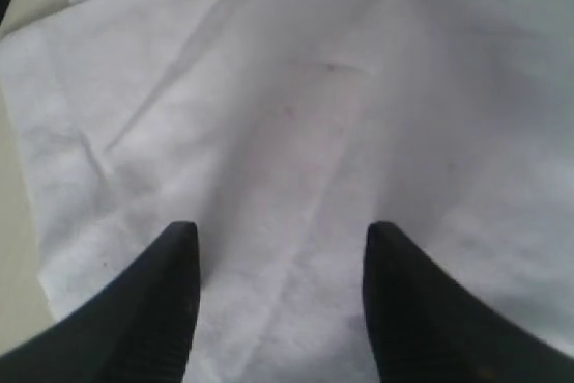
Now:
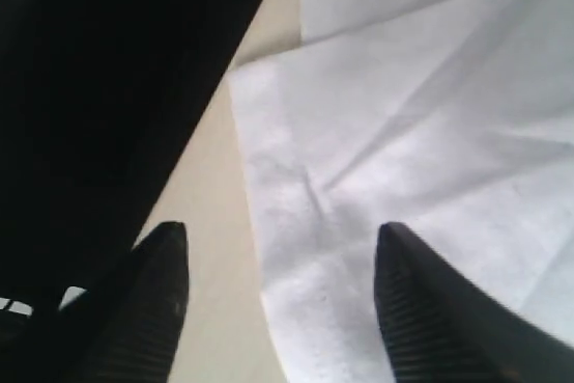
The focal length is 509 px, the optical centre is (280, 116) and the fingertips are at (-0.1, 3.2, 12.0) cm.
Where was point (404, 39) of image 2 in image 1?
out of view
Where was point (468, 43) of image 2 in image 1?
out of view
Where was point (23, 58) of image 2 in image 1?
out of view
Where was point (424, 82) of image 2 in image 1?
[197, 27]
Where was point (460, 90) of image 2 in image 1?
[232, 29]
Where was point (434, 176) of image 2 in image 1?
[215, 116]
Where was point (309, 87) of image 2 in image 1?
[80, 48]
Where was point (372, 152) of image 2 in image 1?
[152, 102]
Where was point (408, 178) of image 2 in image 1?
[191, 121]
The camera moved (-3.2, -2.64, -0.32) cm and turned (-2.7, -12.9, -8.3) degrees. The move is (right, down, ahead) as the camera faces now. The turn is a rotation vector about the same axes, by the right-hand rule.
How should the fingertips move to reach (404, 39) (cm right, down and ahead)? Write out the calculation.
Match in image 1: out of view, so can't triangulate
Estimated depth: about 17.3 cm
Right of the camera = (x - centre x) * depth / focal length = (404 - 280) * 17.3 / 509 = 4.2 cm
Down from the camera = (y - centre y) * depth / focal length = (39 - 116) * 17.3 / 509 = -2.6 cm
From the fingertips = (right, down, depth) - fingertips = (4.2, -2.6, 17.3) - (-0.1, 3.2, 12.0) = (4.3, -5.8, 5.3) cm
If I closed now, would that point be between the fingertips? no
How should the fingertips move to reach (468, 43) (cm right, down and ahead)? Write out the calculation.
Match in image 1: out of view, so can't triangulate
Estimated depth: about 16.6 cm
Right of the camera = (x - centre x) * depth / focal length = (468 - 280) * 16.6 / 509 = 6.1 cm
Down from the camera = (y - centre y) * depth / focal length = (43 - 116) * 16.6 / 509 = -2.4 cm
From the fingertips = (right, down, depth) - fingertips = (6.1, -2.4, 16.6) - (-0.1, 3.2, 12.0) = (6.2, -5.6, 4.6) cm
If I closed now, would that point be between the fingertips? no
